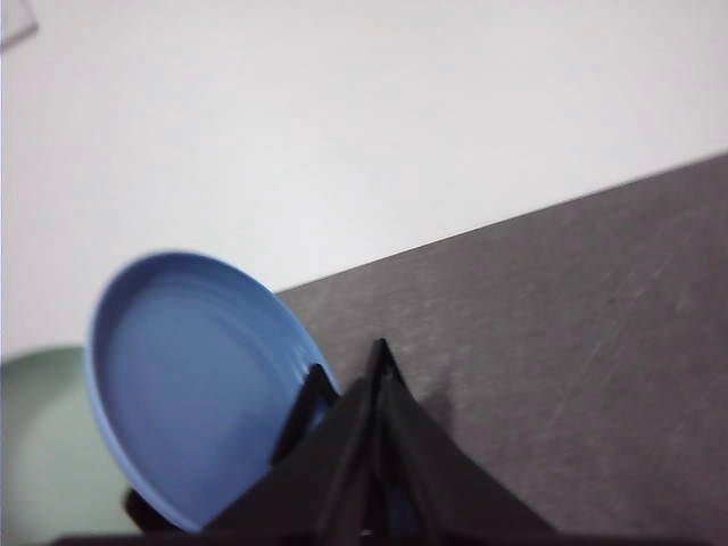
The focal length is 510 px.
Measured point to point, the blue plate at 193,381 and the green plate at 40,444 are 14.2 centimeters apart.
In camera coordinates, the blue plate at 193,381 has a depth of 33.2 centimeters.
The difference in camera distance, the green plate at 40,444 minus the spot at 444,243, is -35.5 centimeters.
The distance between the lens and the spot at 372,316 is 59.3 centimeters.
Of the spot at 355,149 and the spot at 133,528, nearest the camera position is the spot at 133,528.
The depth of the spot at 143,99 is 73.5 centimeters.
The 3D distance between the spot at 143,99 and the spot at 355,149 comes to 31.2 centimeters.
